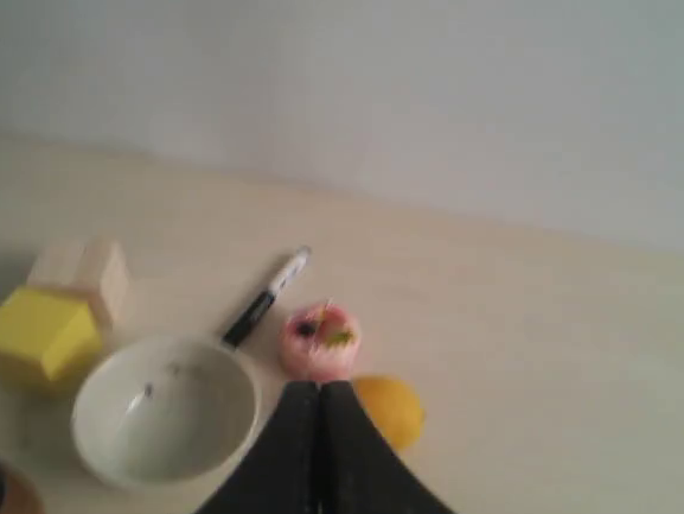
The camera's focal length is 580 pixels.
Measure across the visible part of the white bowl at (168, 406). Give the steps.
True size ≈ 12.5 cm
Opposite edges: (72, 428), (259, 389)
Size in pixels = √((259 - 72)² + (428 - 389)²) = 191 px
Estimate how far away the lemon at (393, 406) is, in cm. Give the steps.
True size ≈ 5.3 cm
Opposite edges: (373, 375), (415, 440)
Size in pixels = √((415 - 373)² + (440 - 375)²) = 77 px
Depth = focal length × true size / size in pixels = 580 × 5.3 / 77 = 39.9 cm
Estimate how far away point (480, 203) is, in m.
0.64
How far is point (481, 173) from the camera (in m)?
0.61
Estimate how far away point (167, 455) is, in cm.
42.5
